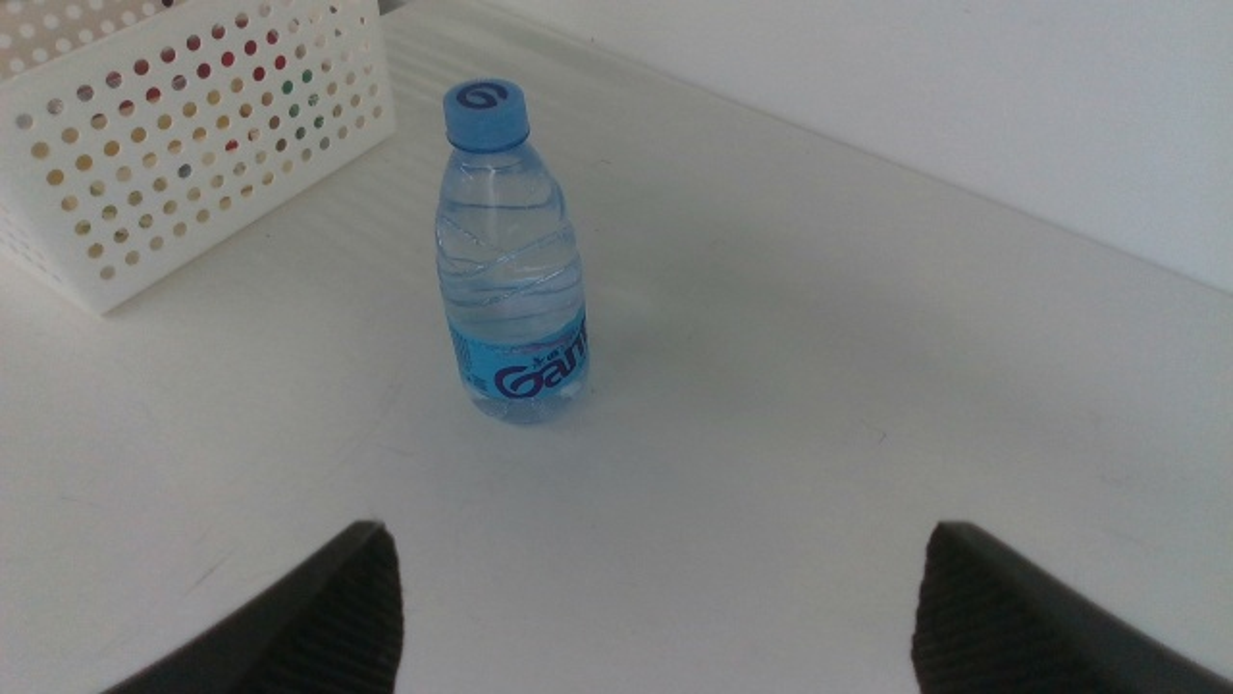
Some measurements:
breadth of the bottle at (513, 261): 6cm.
